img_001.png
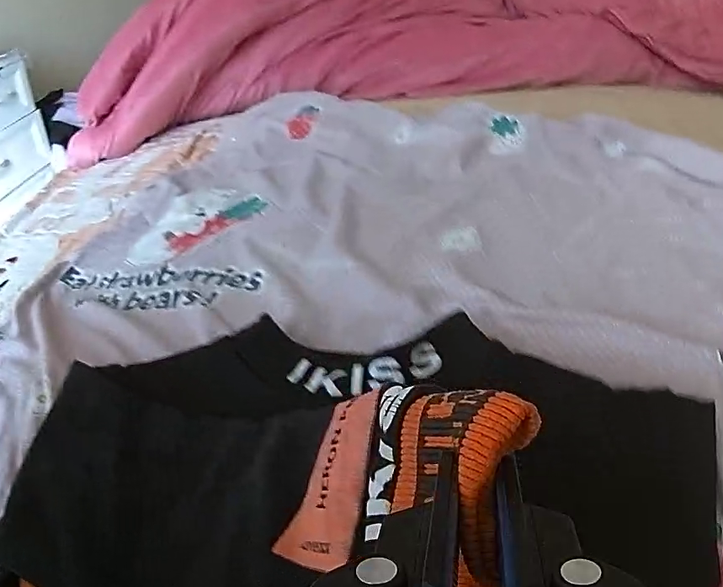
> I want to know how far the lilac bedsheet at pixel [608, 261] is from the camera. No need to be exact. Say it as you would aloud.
Three hundred sixty millimetres.
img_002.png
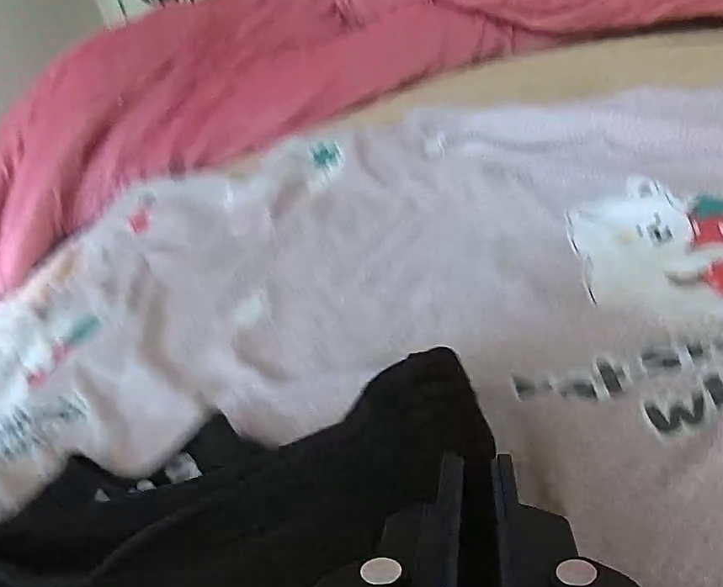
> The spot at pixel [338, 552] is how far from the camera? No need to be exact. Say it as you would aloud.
One hundred thirty-five millimetres.
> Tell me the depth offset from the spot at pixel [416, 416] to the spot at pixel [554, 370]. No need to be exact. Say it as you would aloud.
Sixty-three millimetres.
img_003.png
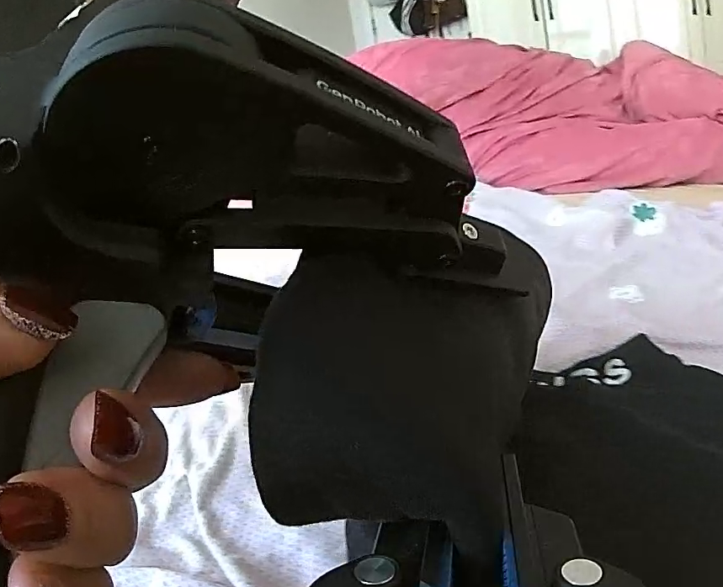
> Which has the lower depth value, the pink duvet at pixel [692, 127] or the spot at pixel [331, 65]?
The spot at pixel [331, 65].
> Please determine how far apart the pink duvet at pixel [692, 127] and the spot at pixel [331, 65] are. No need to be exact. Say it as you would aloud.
One thousand forty-eight millimetres.
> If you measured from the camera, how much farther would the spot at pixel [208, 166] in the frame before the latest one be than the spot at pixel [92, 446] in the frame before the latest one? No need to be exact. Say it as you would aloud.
Five hundred forty-five millimetres.
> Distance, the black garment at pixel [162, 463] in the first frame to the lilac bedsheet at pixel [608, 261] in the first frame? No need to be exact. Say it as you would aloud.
Three hundred thirty-eight millimetres.
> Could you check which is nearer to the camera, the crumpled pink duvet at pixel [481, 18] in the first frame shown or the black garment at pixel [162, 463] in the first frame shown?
The black garment.
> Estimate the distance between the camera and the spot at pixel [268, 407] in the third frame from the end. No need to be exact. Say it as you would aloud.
Two hundred ninety-six millimetres.
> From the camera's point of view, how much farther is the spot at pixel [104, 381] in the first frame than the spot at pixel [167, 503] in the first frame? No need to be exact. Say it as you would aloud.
Eighty-three millimetres.
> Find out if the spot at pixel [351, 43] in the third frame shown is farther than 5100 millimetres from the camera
No.
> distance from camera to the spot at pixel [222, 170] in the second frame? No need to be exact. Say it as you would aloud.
Six hundred fifty-nine millimetres.
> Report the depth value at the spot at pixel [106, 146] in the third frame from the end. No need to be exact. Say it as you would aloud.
Eight hundred ninety-nine millimetres.
